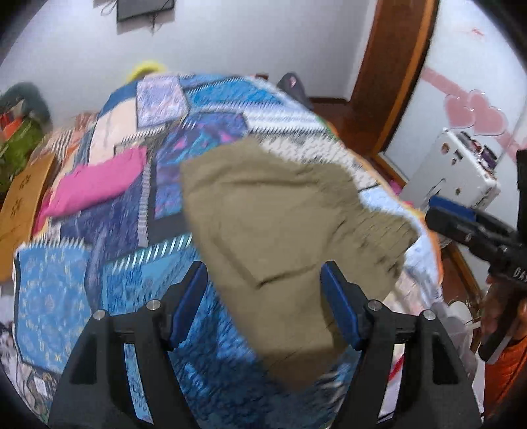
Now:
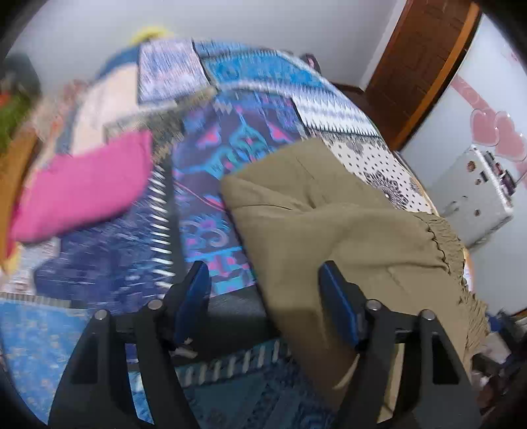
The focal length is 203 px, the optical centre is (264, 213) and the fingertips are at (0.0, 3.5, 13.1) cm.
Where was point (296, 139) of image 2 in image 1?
[238, 140]
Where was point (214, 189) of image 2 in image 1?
[178, 173]
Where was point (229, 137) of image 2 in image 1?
[191, 144]
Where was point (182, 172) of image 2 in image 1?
[160, 165]
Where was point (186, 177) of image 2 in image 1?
[162, 168]
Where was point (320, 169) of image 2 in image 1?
[244, 153]
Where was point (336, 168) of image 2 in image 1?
[254, 151]
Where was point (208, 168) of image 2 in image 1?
[175, 162]
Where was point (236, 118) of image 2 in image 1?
[197, 132]
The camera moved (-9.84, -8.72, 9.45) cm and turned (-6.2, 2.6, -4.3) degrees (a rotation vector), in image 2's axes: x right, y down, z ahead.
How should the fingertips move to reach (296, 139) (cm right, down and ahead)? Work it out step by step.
Same point in image 1: (238, 140)
Lens distortion: small
Corrected for the turn = (238, 140) rotated by (6.2, -2.6, 4.3) degrees = (234, 111)
Parallax in x = 234 - 296 = -62 px
Pixels from centre = 234 - 264 = -30 px
Depth = (focal length * move right - pixels from centre * move ahead) / parallax = (203 * (-9.84) - (-30) * 9.45) / (-62) = (-1997.52 - (-283.5)) / (-62) = -1714.02 / (-62) = 27.6 cm
Right of the camera ~ 4.6 cm
Down from the camera ~ -10.7 cm
From the fingertips = (right, down, depth) - fingertips = (4.6, -10.7, 27.6) - (0.0, 3.5, 13.1) = (4.6, -14.2, 14.5) cm
Would closing now pinch that exact spot? no
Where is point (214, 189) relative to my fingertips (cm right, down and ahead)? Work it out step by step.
Same point in image 1: (178, 173)
Lens distortion: too large to triangulate
Depth by eye ~ 20.2 cm
Right of the camera ~ -5.1 cm
Down from the camera ~ -2.5 cm
From the fingertips = (right, down, depth) - fingertips = (-5.1, -2.5, 20.2) - (0.0, 3.5, 13.1) = (-5.1, -6.0, 7.1) cm
Would closing now pinch that exact spot? no
